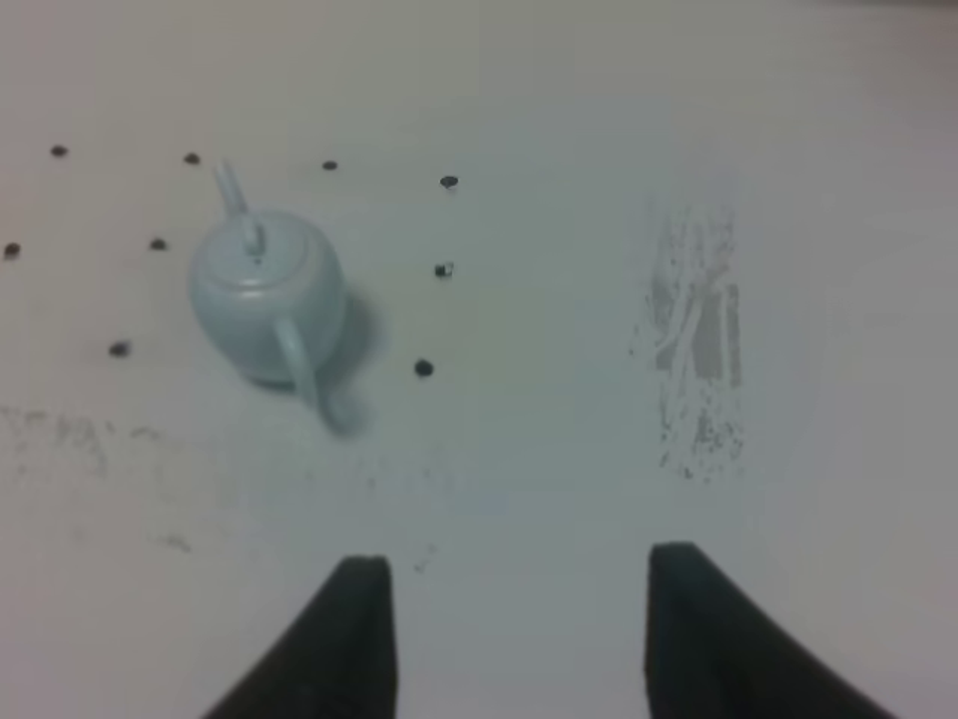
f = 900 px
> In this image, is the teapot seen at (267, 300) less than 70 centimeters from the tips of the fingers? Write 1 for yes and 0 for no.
1
